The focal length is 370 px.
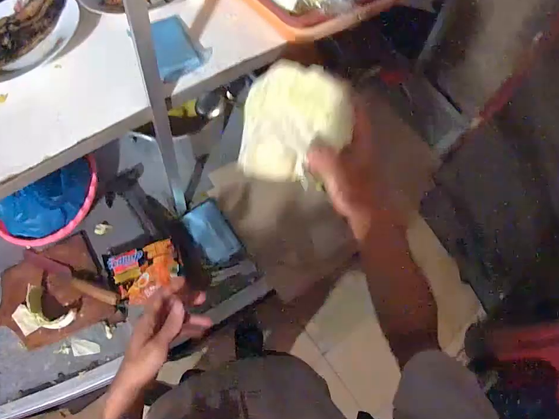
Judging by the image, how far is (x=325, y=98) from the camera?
12.65 inches

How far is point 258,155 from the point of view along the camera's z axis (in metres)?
0.29

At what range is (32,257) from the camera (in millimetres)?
593

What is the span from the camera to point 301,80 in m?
0.31

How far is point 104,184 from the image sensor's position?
692 mm

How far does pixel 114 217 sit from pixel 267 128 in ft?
1.60

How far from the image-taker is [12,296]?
54.8 centimetres

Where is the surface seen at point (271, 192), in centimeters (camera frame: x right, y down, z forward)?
(-1.6, -3.3, 72.3)

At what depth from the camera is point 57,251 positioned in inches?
24.05

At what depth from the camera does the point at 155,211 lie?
67.9cm

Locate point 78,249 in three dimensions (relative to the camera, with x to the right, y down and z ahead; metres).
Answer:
(-0.377, 0.089, 0.620)

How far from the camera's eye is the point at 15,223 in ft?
1.68

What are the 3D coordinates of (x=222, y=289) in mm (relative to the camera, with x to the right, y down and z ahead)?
(-96, 144, 637)
